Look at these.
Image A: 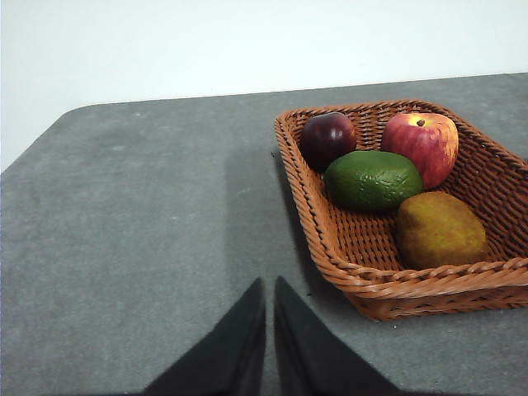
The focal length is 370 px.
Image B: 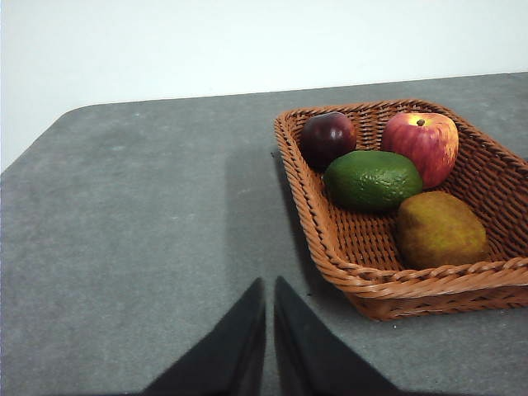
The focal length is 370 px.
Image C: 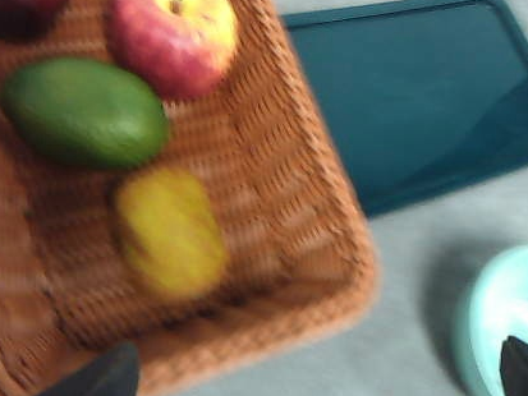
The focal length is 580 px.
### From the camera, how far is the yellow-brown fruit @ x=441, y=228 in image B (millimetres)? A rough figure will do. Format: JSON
{"estimate_mm": 255}

